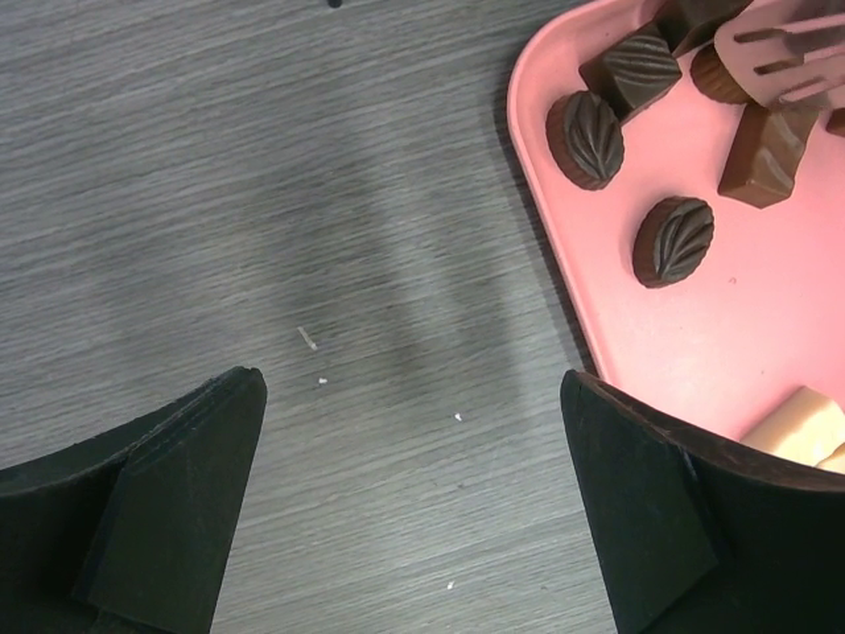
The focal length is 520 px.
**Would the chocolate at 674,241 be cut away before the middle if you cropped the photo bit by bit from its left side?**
no

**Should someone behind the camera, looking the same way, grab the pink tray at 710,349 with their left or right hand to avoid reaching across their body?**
right

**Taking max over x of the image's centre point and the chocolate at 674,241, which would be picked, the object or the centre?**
the object

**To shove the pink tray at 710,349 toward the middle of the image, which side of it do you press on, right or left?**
right

